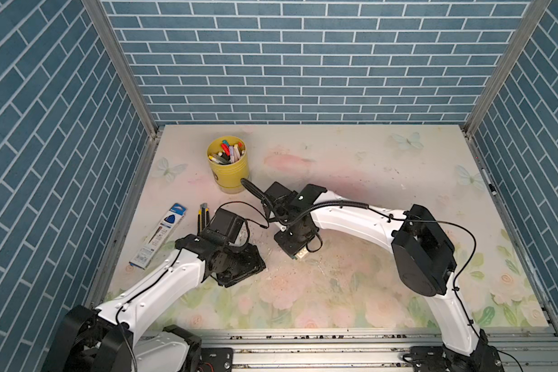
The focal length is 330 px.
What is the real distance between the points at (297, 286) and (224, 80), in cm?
68.0
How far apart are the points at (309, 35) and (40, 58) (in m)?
0.66
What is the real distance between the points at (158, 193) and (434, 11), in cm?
98.7
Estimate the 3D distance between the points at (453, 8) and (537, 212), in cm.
61.4
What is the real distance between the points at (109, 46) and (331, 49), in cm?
65.6
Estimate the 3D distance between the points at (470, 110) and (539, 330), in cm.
71.6
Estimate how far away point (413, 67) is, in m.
1.07
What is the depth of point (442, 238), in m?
0.57
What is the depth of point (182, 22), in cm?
95.3
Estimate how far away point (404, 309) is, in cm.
83.9
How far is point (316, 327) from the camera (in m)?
0.81
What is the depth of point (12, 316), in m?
0.66
